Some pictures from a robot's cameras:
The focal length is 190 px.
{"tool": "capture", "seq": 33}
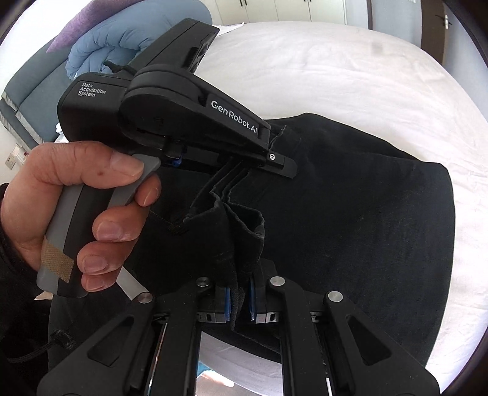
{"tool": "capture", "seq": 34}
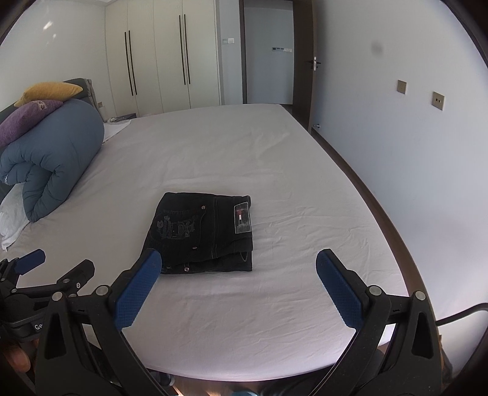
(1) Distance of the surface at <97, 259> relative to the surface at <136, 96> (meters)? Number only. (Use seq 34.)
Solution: 2.742
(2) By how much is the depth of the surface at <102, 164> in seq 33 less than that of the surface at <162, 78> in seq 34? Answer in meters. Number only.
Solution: 2.041
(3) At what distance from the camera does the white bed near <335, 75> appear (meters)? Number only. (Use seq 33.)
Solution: 0.337
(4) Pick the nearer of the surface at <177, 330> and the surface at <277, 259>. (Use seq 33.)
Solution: surface at <177, 330>
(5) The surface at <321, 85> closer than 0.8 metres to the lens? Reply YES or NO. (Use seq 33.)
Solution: YES
